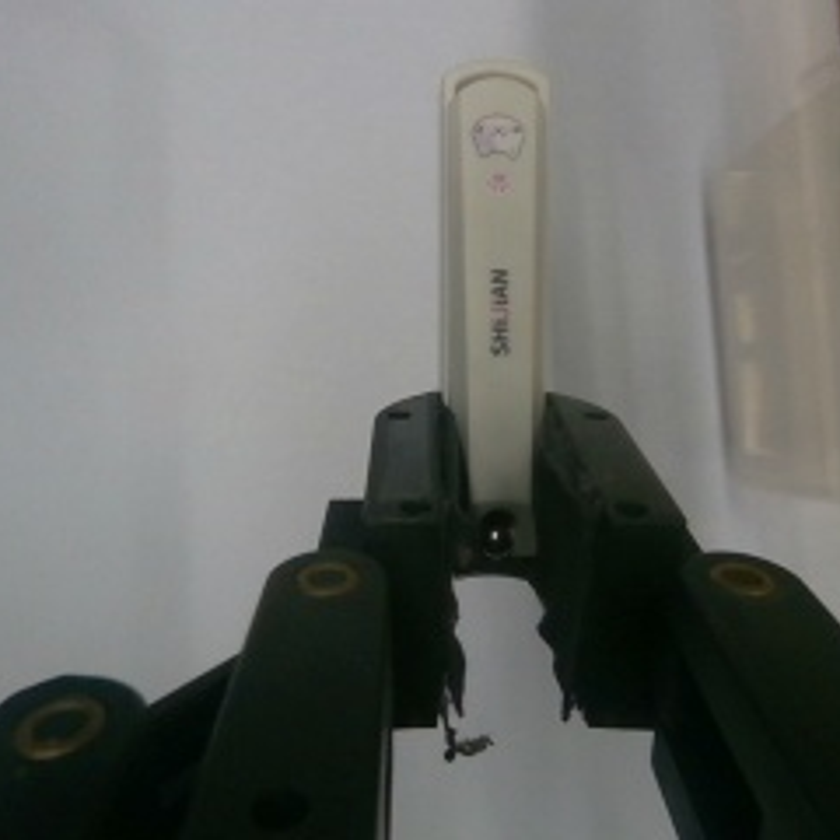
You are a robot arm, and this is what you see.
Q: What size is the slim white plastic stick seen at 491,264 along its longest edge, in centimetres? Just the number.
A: 5.2
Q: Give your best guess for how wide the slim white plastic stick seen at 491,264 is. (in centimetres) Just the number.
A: 1.1
